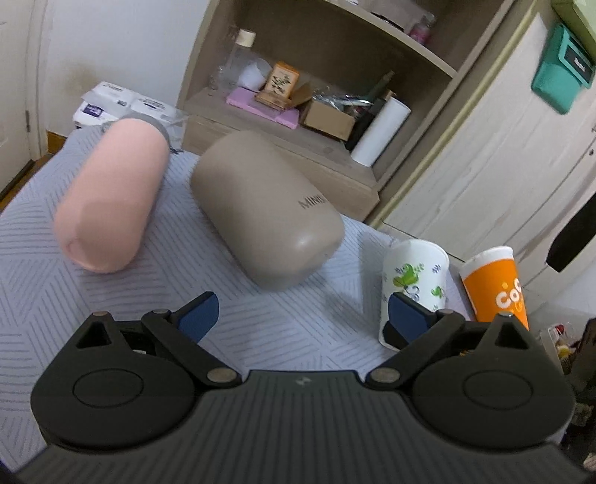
Prompt: At which pixel can you see the orange paper cup, and how far away, in cm?
Response: (495,286), 28.0cm

Prompt: Is a pink tumbler in the frame?
Response: Yes

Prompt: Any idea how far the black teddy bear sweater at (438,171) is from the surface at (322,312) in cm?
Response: No black teddy bear sweater visible

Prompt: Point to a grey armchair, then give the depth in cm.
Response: Not found

Prompt: Please determine whether the surface at (200,142) is closer to the camera than the beige tumbler.
Response: No

Prompt: What is the depth value of the surface at (517,309) in cm?
Response: 25.4cm

